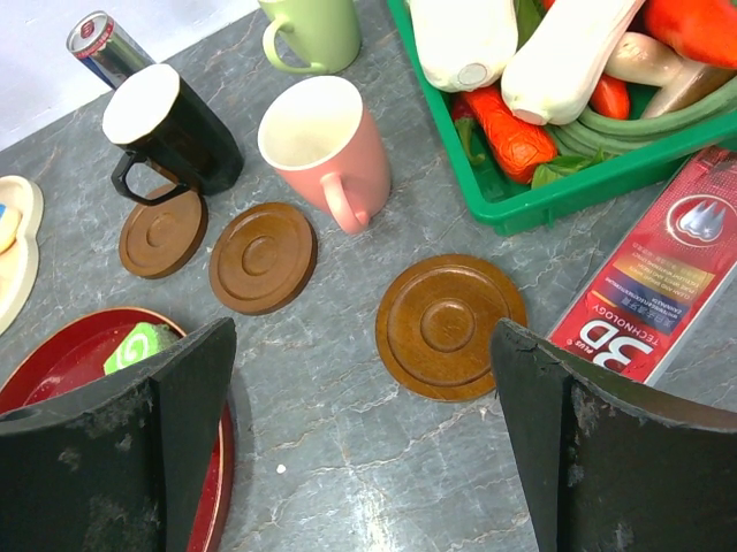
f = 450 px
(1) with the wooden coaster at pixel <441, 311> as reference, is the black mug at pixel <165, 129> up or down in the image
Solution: up
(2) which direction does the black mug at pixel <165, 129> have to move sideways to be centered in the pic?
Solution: right
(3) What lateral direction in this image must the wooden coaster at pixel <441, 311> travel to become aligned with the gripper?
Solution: left
